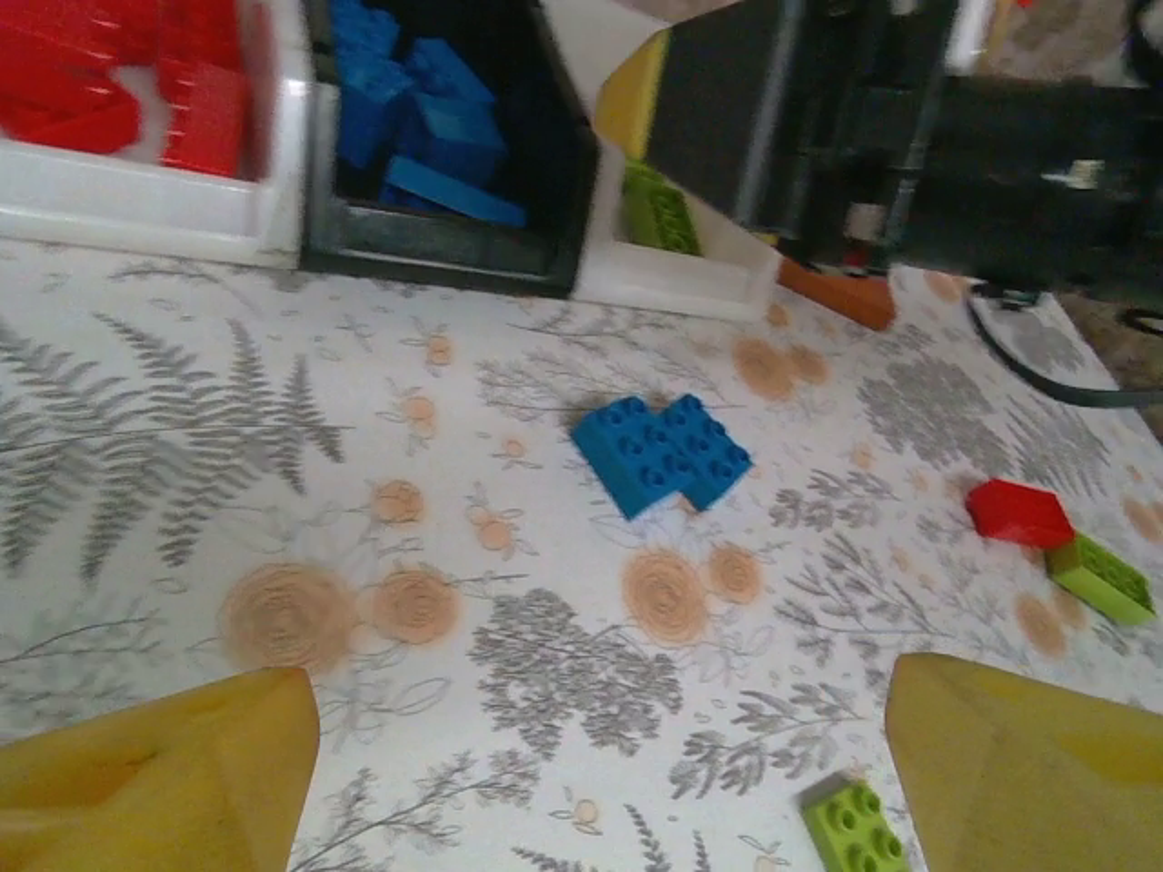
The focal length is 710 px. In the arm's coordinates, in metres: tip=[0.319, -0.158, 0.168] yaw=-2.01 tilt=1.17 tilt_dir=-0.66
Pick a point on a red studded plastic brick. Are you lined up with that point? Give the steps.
Red studded plastic brick: pixel (1014, 513)
Going straight down, the gripper lands at: (356, 849)
Gap right in the image: about 0.342 m
Gap up in the image: about 0.191 m
Image right, in the arm's axes = (cos(yaw), sin(yaw)) = (cos(-2.01), sin(-2.01)) = (-0.425, -0.905)
Image up, in the arm's axes = (-sin(yaw), cos(yaw)) = (0.905, -0.425)
Move = gap right * image right + gap up * image up = 0.342 * (-0.425, -0.905) + 0.191 * (0.905, -0.425) = (0.028, -0.391) m
Goal = tip + move = (0.319, -0.158) + (0.028, -0.391) = (0.347, -0.549) m
Distance to move = sqrt(0.028^2 + (-0.391)^2) = 0.392 m
Lined up (within 0.02 m)? 0.392 >= 0.02, so no
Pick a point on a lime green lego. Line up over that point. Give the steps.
Lime green lego: pixel (1083, 567)
Going straight down, the gripper lands at: (356, 849)
Gap right in the image: about 0.392 m
Gap up in the image: about 0.167 m
Image right, in the arm's axes = (cos(yaw), sin(yaw)) = (cos(-2.01), sin(-2.01)) = (-0.425, -0.905)
Image up, in the arm's axes = (-sin(yaw), cos(yaw)) = (0.905, -0.425)
Move = gap right * image right + gap up * image up = 0.392 * (-0.425, -0.905) + 0.167 * (0.905, -0.425) = (-0.015, -0.426) m
Goal = tip + move = (0.319, -0.158) + (-0.015, -0.426) = (0.304, -0.584) m
Distance to move = sqrt((-0.015)^2 + (-0.426)^2) = 0.426 m
Lined up to begin with (within 0.02 m)? 0.426 >= 0.02, so no
